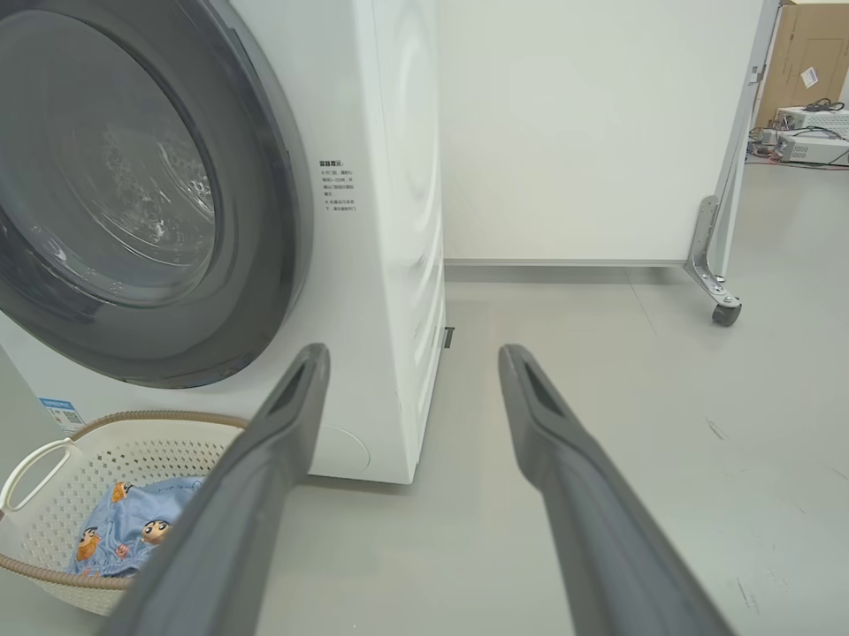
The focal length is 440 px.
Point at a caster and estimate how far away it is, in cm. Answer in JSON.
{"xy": [725, 314], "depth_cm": 88.2}
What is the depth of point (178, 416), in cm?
58.9
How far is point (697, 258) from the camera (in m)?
0.990
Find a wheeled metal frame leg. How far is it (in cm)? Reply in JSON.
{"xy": [698, 268], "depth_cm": 98.5}
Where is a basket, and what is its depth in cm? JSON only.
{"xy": [139, 447], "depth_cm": 60.8}
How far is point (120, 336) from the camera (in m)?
0.496
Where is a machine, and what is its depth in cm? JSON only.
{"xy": [167, 155], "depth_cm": 44.1}
